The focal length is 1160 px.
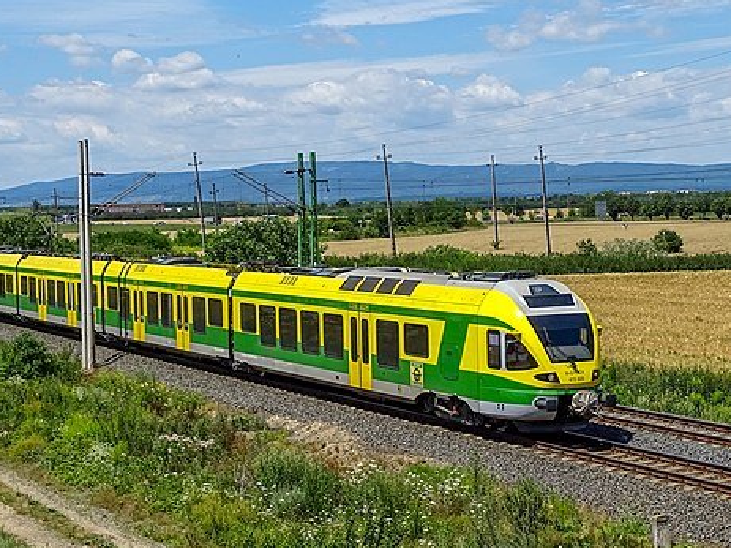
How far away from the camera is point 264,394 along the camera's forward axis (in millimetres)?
31828

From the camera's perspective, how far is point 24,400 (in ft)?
96.8

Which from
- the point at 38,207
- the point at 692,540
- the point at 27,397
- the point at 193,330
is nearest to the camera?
the point at 692,540

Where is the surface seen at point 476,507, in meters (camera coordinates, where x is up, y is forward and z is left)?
(-3.76, 18.95, -1.76)

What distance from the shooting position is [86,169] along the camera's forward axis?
1382 inches

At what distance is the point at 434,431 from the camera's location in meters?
26.1

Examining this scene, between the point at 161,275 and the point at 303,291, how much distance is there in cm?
960

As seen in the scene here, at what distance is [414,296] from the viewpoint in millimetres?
26817

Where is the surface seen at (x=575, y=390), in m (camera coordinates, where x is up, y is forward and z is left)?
(-2.39, 24.27, -4.27)

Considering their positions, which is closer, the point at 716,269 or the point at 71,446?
the point at 71,446

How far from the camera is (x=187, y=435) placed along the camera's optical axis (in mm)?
25674

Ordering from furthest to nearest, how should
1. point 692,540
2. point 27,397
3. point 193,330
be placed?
point 193,330
point 27,397
point 692,540

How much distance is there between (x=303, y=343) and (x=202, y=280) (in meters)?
6.50

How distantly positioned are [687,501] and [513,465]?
376 centimetres

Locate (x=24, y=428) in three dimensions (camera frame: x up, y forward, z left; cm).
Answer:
(-357, 2627, 784)

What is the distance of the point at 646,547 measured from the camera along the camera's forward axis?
1755 cm

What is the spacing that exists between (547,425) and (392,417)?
165 inches

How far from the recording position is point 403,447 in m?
24.7

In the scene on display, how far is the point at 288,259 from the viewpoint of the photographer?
60.9 metres

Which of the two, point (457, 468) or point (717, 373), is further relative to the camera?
point (717, 373)

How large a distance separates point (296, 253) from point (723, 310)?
21.9m

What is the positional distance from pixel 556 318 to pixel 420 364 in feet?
11.6

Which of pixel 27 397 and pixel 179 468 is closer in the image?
pixel 179 468
